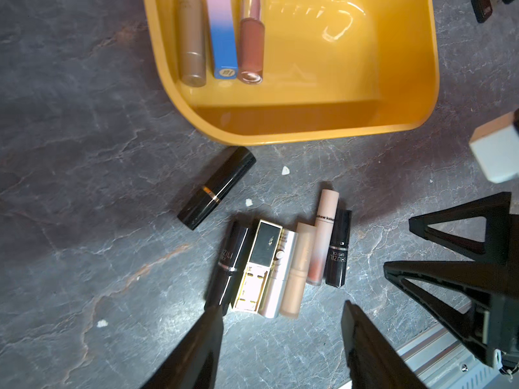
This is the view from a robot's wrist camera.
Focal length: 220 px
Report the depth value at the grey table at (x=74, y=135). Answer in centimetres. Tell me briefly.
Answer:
Roughly 16 cm.
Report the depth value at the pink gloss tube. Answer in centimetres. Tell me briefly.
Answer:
Roughly 22 cm.
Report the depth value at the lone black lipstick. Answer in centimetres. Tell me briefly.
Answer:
Roughly 18 cm.
